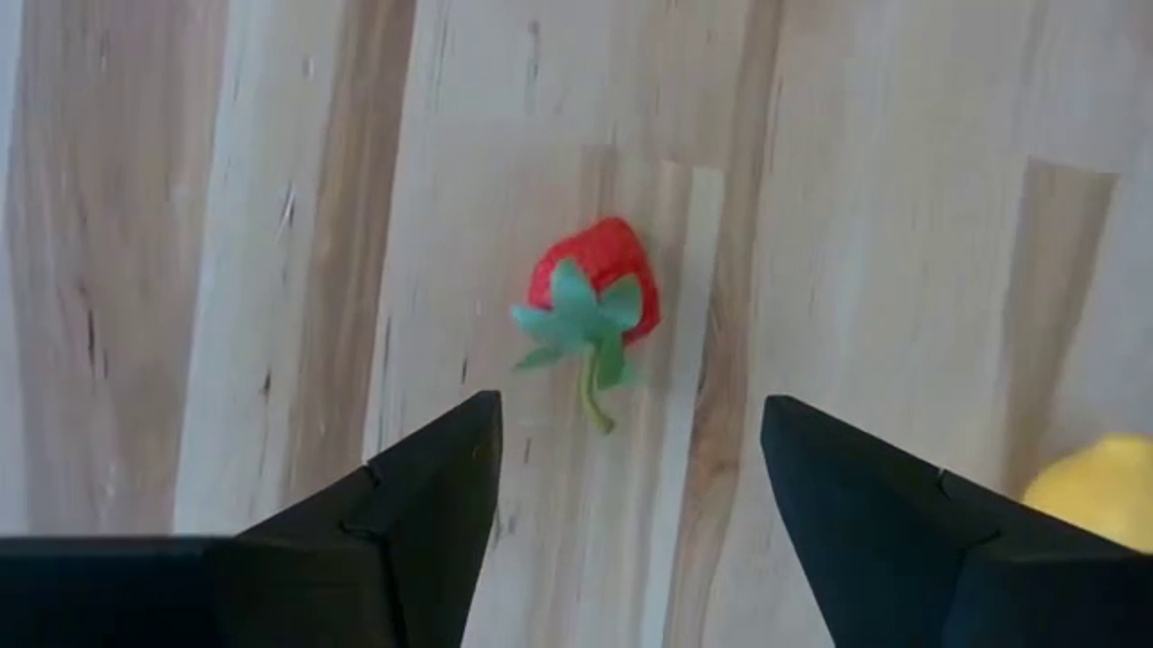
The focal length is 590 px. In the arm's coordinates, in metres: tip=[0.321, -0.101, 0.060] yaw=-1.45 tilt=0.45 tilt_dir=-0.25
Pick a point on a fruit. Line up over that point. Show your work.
Fruit: at (1090, 488)
Spot straight below the gripper: (587, 413)
Offset right in the image ≈ 0.134 m
Offset up in the image ≈ -0.020 m
Image right, in the arm's axes = (cos(yaw), sin(yaw)) = (cos(-1.45), sin(-1.45)) = (0.121, -0.993)
Image up, in the arm's axes = (-sin(yaw), cos(yaw)) = (0.993, 0.121)
Move = offset right × image right + offset up × image up = 0.134 × (0.121, -0.993) + (-0.020) × (0.993, 0.121) = (-0.004, -0.135) m
New position = tip + move = (0.321, -0.101) + (-0.004, -0.135) = (0.317, -0.236) m
Length of the move = √((-0.004)² + (-0.135)²) = 0.135 m
Lined up to begin with (within 0.02 m)? 0.135 ≥ 0.02, so no
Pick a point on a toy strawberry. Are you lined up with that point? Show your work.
Toy strawberry: at (590, 312)
Spot straight below the gripper: (587, 413)
Offset right in the image ≈ -0.004 m
Offset up in the image ≈ 0.025 m
Image right, in the arm's axes = (cos(yaw), sin(yaw)) = (cos(-1.45), sin(-1.45)) = (0.121, -0.993)
Image up, in the arm's axes = (-sin(yaw), cos(yaw)) = (0.993, 0.121)
Move = offset right × image right + offset up × image up = -0.004 × (0.121, -0.993) + 0.025 × (0.993, 0.121) = (0.024, 0.007) m
New position = tip + move = (0.321, -0.101) + (0.024, 0.007) = (0.345, -0.094) m
Length of the move = √(0.024² + 0.007²) = 0.025 m
Lined up (within 0.02 m)? 0.025 ≥ 0.02, so no
